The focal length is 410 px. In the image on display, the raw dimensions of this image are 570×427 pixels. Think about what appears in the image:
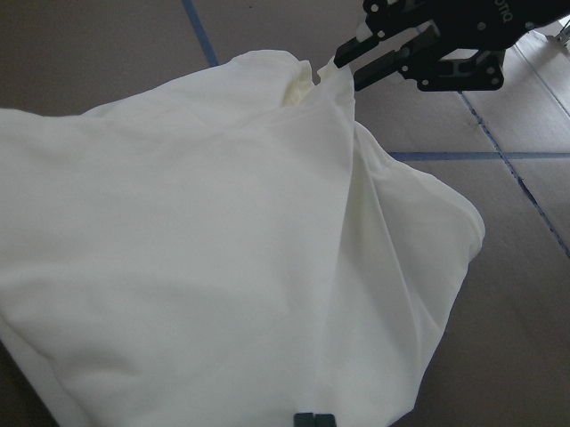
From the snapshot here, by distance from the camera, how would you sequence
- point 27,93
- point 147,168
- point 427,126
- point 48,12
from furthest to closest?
point 427,126 → point 48,12 → point 27,93 → point 147,168

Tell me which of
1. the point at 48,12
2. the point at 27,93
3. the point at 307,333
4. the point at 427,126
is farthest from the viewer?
the point at 427,126

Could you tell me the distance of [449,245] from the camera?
28.7cm

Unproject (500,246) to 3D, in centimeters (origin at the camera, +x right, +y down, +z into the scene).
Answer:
(22.2, 3.2, 42.6)

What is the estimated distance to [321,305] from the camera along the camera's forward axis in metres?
0.199

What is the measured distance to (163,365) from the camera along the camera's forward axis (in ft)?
0.512

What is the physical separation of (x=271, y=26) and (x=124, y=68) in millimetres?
186

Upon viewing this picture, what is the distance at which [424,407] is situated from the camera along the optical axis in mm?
271

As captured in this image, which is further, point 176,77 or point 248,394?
point 176,77

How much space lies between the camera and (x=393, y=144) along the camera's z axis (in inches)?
16.51

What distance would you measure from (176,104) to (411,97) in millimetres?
332

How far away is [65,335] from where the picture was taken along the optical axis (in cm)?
15.0

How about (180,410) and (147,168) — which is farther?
(147,168)

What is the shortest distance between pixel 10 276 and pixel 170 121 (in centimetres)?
12.2

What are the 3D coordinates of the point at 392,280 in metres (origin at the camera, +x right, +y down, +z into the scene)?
(0.069, 0.042, 0.266)

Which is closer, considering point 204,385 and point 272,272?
point 204,385

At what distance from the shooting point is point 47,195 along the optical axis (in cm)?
17.9

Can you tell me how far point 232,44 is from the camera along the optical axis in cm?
36.7

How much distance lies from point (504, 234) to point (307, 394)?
0.352 m

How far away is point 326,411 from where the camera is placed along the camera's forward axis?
0.665ft

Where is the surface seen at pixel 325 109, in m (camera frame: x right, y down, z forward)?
(0.027, -0.071, 0.276)

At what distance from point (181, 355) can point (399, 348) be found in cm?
14.5

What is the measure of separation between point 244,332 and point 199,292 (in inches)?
1.00
